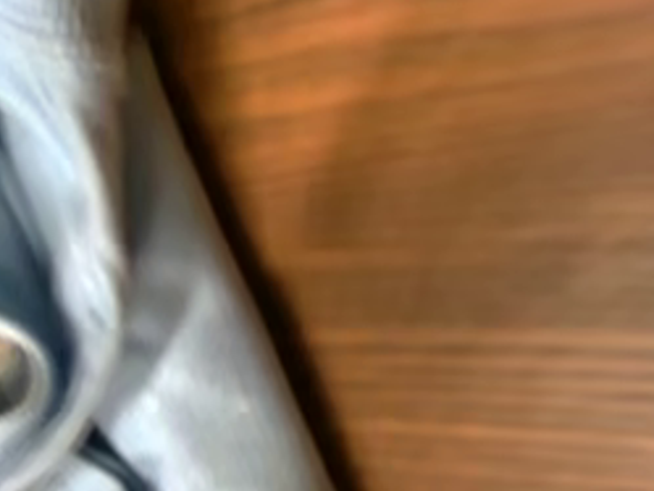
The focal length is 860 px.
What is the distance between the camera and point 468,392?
0.510ft

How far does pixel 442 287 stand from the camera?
0.485ft

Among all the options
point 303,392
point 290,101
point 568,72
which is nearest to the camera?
point 568,72

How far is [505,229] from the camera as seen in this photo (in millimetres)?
137

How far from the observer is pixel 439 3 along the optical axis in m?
0.125

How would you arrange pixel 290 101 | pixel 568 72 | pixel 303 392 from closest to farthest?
pixel 568 72, pixel 290 101, pixel 303 392

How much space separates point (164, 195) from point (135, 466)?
53 mm

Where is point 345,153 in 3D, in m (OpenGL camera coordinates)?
(0.003, 0.015, -0.144)

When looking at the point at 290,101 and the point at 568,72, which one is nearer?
the point at 568,72

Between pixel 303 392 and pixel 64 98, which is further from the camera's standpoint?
pixel 303 392

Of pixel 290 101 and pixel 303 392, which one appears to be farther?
pixel 303 392

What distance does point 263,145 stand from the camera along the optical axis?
151 millimetres

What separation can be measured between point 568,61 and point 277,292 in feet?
0.235

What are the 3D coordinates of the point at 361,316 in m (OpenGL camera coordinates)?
(0.006, -0.013, -0.159)

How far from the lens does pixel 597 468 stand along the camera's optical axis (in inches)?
5.91

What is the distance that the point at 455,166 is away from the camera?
136 mm

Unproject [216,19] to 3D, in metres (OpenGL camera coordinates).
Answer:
(-0.018, 0.038, -0.144)

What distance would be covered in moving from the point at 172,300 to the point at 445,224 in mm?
48

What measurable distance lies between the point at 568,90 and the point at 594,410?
56 mm

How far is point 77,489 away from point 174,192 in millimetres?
62

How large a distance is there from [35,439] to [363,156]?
0.078 m

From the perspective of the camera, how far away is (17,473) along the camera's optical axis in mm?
154

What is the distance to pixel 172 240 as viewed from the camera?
5.73 inches
